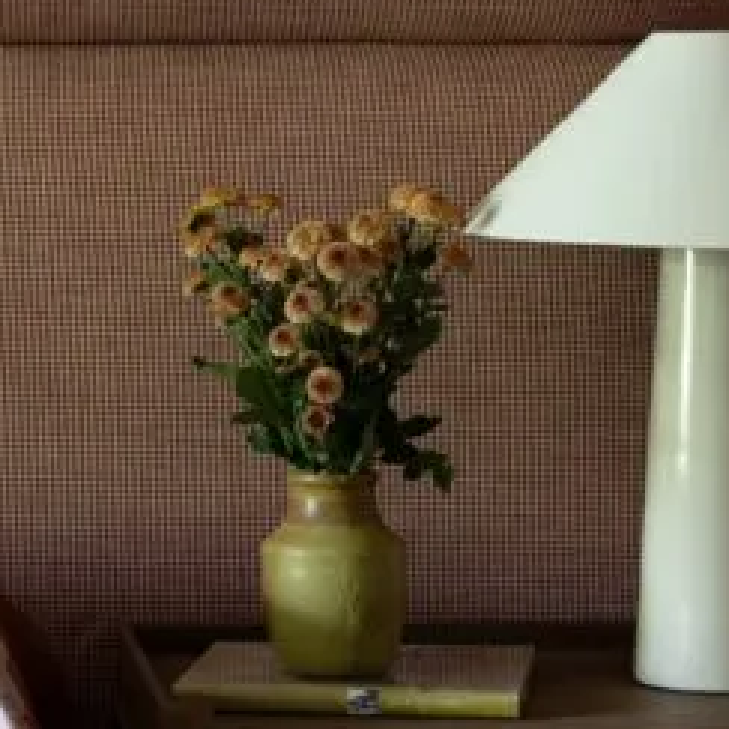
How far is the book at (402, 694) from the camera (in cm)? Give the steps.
Edges: (177, 678), (529, 682)
Actual size: about 26.2 cm
Size in pixels = sqrt((529 - 177)^2 + (682 - 678)^2) = 352 px
Focal length: about 2940 px
Depth = focal length * actual size / size in pixels = 2940 * 26.2 / 352 = 218.8 cm
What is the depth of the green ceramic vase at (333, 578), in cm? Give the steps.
Edges: (333, 475), (334, 683)
Actual size: about 15.9 cm
Size in pixels = sqrt((334 - 333)^2 + (683 - 475)^2) = 208 px
Depth = focal length * actual size / size in pixels = 2940 * 15.9 / 208 = 224.7 cm
